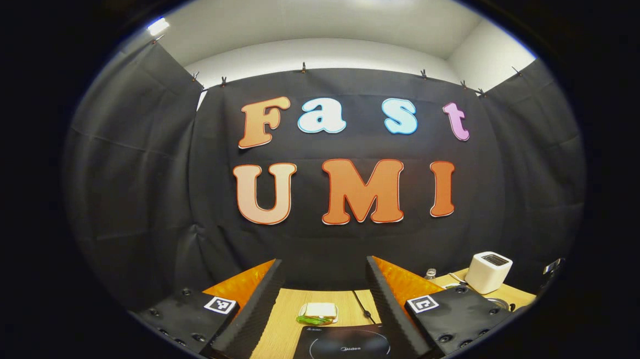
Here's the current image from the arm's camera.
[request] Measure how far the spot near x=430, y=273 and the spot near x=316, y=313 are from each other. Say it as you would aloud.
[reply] Forty-two centimetres.
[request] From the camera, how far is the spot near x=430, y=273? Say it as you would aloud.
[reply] Forty-two centimetres.
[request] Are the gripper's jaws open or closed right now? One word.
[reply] Open
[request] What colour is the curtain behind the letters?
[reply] The curtain is black.
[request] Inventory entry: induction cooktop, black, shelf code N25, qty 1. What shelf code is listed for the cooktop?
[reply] The cooktop's shelf code is N25.
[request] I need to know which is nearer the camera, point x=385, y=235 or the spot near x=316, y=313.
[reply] The spot near x=316, y=313.
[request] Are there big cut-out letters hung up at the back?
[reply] Yes, there are.
